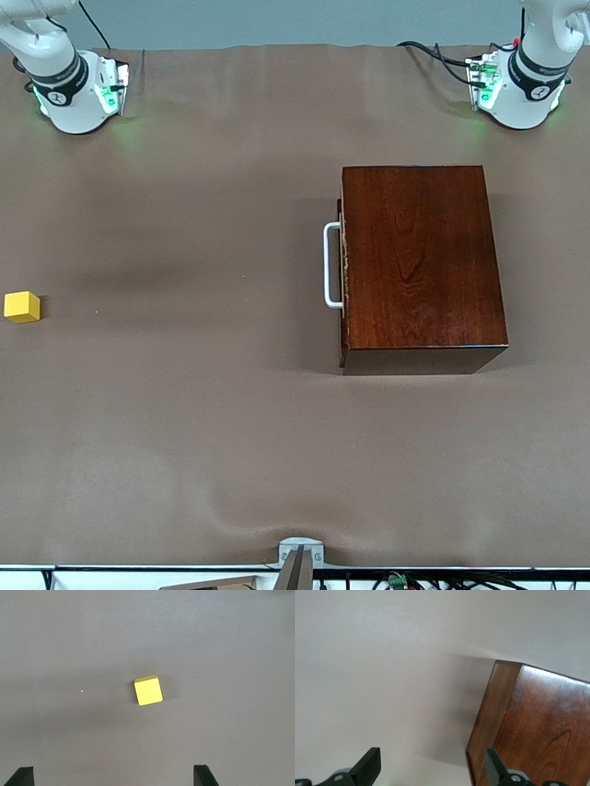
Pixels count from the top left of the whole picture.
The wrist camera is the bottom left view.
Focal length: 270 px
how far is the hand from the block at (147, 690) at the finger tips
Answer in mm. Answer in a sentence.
From the fingertips, the distance to the block at (147, 690) comes to 398 mm.
